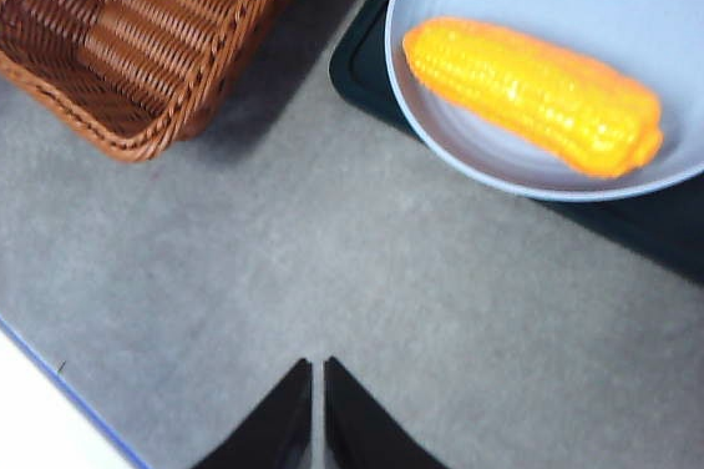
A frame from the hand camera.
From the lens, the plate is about 33 centimetres away.
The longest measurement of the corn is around 13 centimetres.
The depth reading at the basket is 39 centimetres.
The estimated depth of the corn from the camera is 26 centimetres.
